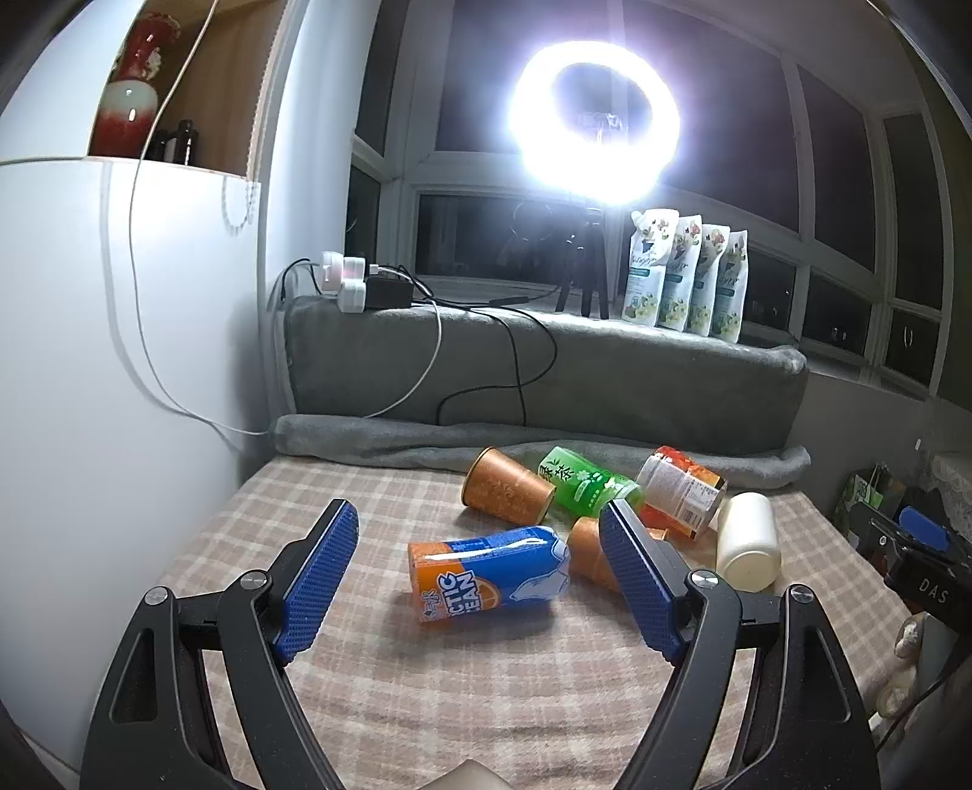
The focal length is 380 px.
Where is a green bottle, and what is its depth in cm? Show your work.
Location: (585, 487)
Endpoints: (575, 514), (598, 466)
Span in the image = sqrt((598 - 575)^2 + (514 - 466)^2) = 53 px
Actual span ≈ 5.8 cm
Distance = focal length * actual span / span in the image = 380 * 5.8 / 53 = 41.6 cm
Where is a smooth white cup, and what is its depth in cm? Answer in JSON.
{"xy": [747, 555], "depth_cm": 25.8}
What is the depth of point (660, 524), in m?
0.39
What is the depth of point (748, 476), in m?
0.44
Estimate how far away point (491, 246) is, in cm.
118.3
